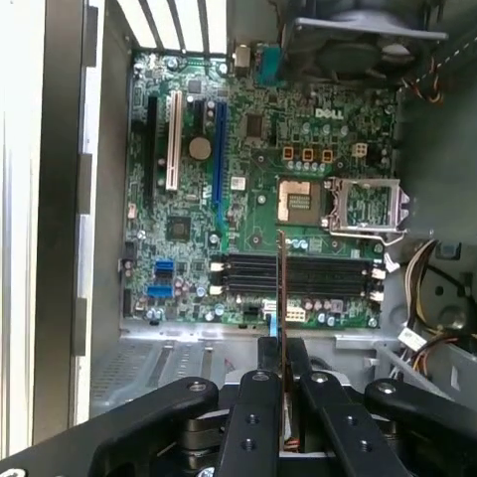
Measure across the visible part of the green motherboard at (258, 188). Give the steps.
Actual size ≈ 24.9 cm
Edges: (251, 325), (266, 46)
Apparent size = √((266 - 251)² + (325 - 46)²) = 279 px
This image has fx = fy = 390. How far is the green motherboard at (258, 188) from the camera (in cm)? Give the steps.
Distance from the camera = focal length · actual size / apparent size = 390 · 24.9 / 279 = 34.8 cm
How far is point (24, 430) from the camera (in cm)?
21.5
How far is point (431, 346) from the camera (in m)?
0.355
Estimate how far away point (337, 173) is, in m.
0.370
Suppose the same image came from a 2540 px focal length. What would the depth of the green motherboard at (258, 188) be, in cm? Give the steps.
Distance from the camera = focal length · actual size / apparent size = 2540 · 24.9 / 279 = 226.7 cm
